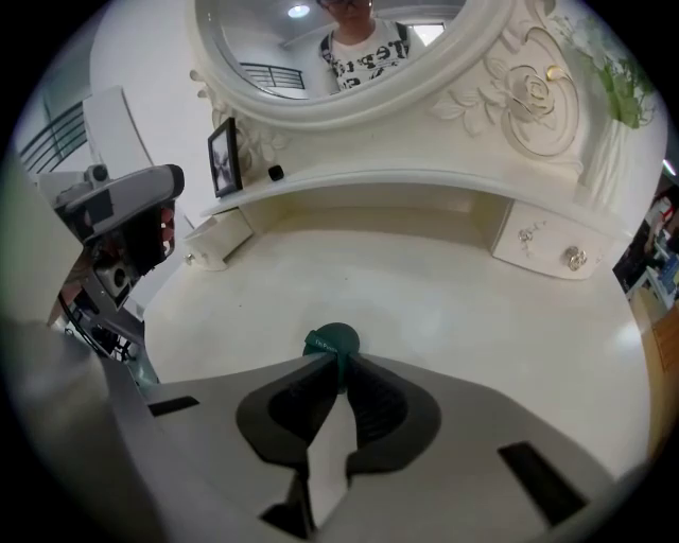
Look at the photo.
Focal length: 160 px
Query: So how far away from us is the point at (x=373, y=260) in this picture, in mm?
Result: The point at (x=373, y=260) appears at a camera distance of 188mm.
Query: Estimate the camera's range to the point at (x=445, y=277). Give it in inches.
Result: Seen from the camera, the point at (x=445, y=277) lies at a depth of 5.9in.
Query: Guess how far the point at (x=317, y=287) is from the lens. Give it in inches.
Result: The point at (x=317, y=287) lies at roughly 7.1in from the camera.
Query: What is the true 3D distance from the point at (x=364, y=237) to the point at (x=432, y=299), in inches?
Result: Between the point at (x=364, y=237) and the point at (x=432, y=299), the distance is 4.9in.
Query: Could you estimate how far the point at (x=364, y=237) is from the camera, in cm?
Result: Looking through the camera, the point at (x=364, y=237) is about 22.2cm away.
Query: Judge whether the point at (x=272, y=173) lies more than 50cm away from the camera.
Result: no
